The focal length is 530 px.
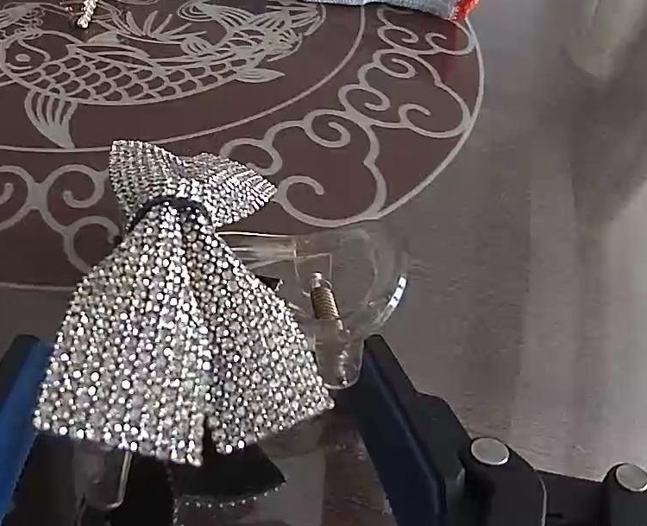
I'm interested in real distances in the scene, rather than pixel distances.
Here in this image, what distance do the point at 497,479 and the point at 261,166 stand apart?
4.51 inches

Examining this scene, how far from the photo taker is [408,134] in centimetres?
17.9

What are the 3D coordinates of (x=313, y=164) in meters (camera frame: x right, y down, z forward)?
(-0.003, -0.030, 0.163)

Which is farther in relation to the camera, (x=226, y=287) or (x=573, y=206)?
(x=573, y=206)

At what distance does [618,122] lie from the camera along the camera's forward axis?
21.5 centimetres

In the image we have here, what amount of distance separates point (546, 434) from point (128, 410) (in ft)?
0.36

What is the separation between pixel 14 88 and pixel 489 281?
0.17 meters

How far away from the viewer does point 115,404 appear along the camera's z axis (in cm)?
6.7

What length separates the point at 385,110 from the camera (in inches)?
7.25

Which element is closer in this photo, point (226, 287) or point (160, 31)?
point (226, 287)

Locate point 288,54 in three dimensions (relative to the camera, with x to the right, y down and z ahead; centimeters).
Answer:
(-1.1, -7.9, 19.3)

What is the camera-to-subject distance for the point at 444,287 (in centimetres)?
14.8

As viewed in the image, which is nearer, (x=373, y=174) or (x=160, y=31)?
(x=373, y=174)

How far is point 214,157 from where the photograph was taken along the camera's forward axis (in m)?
0.16

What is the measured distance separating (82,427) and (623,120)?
0.25m

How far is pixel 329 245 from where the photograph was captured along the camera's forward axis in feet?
0.48

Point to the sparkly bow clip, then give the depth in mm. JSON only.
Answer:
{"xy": [177, 307], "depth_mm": 76}

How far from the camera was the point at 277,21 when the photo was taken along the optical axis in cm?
20.5
